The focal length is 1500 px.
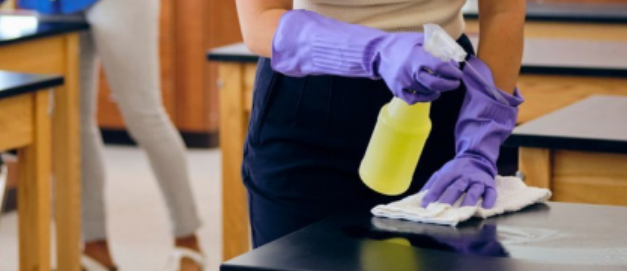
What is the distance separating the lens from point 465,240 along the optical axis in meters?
1.69

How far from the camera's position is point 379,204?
1933 millimetres

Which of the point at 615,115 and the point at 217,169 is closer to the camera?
the point at 615,115

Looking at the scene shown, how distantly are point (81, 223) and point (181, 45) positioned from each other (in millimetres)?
2064

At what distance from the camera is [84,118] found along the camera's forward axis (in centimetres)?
399

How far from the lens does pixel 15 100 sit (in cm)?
295

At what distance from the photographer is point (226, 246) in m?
3.35

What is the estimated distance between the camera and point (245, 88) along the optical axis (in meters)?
3.37

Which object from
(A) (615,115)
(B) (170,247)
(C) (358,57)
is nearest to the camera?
(C) (358,57)

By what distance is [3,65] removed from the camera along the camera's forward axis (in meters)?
3.62

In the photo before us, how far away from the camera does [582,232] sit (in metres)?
1.73

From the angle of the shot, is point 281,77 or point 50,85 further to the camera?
point 50,85

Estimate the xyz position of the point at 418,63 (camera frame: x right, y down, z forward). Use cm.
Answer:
(11, -8, 161)

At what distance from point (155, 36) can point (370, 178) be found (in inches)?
89.6

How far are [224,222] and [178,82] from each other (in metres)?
2.71

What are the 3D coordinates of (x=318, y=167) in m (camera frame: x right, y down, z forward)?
(0.01, 0.04, 1.95)

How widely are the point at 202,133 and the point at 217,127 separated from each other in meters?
0.07

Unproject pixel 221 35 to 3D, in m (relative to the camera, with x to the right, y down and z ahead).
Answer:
(-0.37, -0.40, 6.00)

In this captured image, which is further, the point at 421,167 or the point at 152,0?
the point at 152,0

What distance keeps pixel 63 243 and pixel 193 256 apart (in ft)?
1.13

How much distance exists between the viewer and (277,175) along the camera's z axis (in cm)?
197

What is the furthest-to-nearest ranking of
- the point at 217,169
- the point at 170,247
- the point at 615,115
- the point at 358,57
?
the point at 217,169 → the point at 170,247 → the point at 615,115 → the point at 358,57

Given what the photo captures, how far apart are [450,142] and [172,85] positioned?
160 inches
